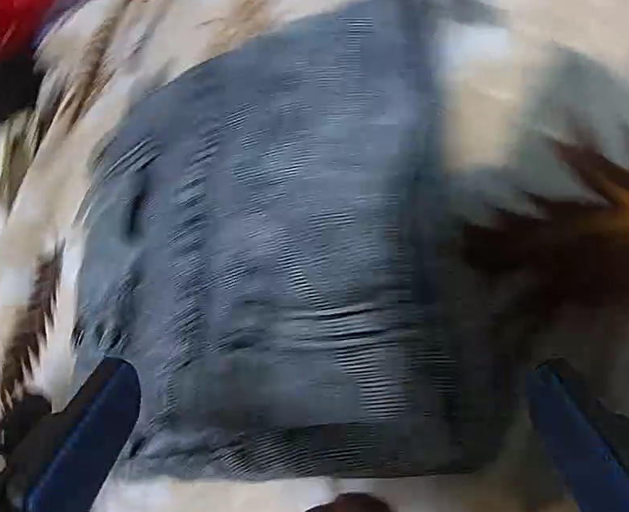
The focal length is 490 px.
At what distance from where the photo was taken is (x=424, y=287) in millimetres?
144

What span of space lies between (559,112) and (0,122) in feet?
2.632

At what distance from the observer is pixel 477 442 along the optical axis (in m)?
0.133

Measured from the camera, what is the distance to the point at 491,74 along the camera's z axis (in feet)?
0.555

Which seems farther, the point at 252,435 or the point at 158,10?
the point at 158,10

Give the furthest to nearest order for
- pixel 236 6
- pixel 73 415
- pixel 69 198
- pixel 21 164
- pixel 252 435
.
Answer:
pixel 21 164, pixel 69 198, pixel 236 6, pixel 252 435, pixel 73 415

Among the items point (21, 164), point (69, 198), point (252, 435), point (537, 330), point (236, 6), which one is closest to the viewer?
point (537, 330)

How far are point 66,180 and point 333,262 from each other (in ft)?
1.417

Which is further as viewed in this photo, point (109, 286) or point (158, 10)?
point (158, 10)

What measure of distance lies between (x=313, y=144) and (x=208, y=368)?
93mm

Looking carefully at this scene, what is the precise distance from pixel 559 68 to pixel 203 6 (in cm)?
35.9

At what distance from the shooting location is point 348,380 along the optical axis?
140mm

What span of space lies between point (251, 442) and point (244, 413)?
0.038 ft

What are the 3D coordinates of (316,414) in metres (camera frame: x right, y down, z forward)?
(0.000, 0.049, 0.145)

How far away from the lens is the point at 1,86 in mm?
686

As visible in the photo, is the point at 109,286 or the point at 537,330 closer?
the point at 537,330

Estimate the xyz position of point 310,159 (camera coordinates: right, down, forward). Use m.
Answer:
(-0.002, -0.037, 0.185)

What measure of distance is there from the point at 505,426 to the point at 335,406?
0.052 metres

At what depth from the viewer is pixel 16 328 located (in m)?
0.407

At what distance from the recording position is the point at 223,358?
169 mm

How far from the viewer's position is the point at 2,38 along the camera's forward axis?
65.1 centimetres

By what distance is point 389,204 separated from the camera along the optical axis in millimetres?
159

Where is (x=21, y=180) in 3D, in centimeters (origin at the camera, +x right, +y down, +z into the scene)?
(-42.0, -10.0, 60.6)
